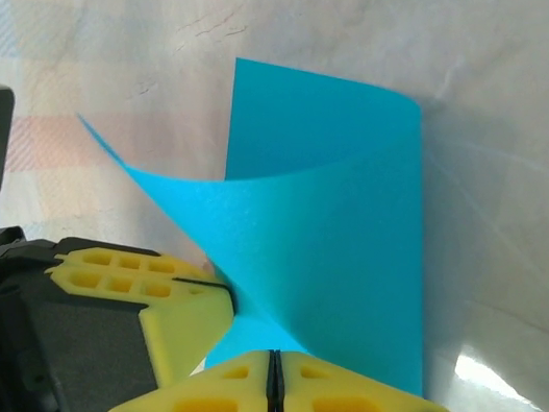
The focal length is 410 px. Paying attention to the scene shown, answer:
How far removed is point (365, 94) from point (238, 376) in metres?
0.071

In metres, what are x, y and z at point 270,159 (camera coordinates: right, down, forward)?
(-0.001, -0.015, 0.130)

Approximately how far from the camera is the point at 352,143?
0.349ft

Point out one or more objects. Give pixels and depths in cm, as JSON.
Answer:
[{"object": "paper", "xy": [357, 246], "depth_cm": 7.9}]

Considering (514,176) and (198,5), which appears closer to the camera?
(514,176)

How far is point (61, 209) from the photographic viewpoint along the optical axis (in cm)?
32.3

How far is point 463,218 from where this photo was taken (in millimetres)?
89

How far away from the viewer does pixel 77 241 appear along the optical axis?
0.162 meters

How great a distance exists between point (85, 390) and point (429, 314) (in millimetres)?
108

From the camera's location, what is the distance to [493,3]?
0.079 m

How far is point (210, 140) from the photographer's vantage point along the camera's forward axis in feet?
0.509

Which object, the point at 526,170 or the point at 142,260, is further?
the point at 142,260

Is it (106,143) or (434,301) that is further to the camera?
(106,143)

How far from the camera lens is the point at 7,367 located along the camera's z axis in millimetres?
127

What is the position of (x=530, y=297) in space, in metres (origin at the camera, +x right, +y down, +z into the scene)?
(0.051, 0.018, 0.082)

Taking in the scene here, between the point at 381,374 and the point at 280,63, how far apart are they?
8.9 cm

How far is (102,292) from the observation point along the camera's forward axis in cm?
13.0

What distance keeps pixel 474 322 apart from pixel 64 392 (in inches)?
4.81
